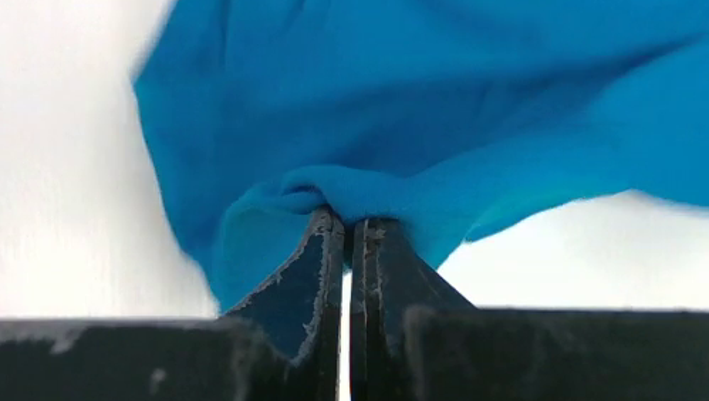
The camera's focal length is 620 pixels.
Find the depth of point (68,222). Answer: About 29.3cm from the camera.
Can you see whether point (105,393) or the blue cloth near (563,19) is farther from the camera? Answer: The blue cloth near (563,19), by depth.
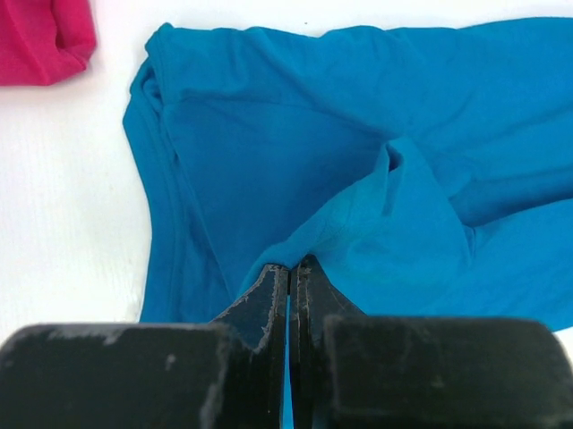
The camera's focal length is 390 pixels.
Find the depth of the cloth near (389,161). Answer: About 21.4cm from the camera.
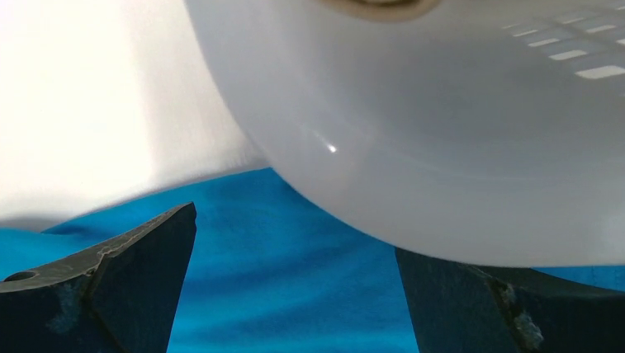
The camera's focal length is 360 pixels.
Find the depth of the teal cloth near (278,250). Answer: About 17.2cm from the camera.
